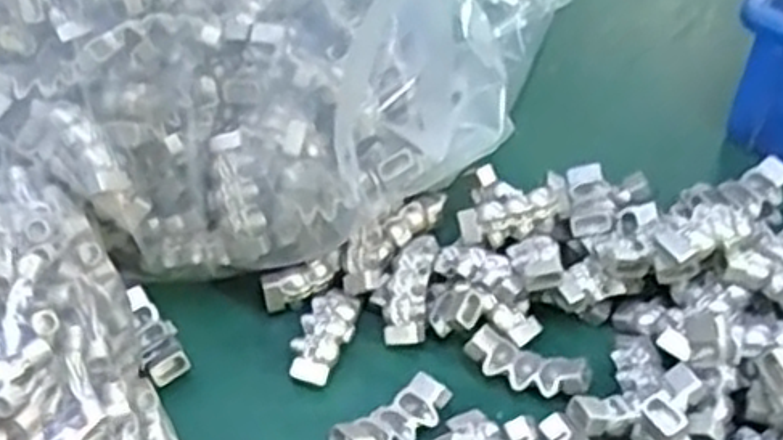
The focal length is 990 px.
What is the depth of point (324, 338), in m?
0.390
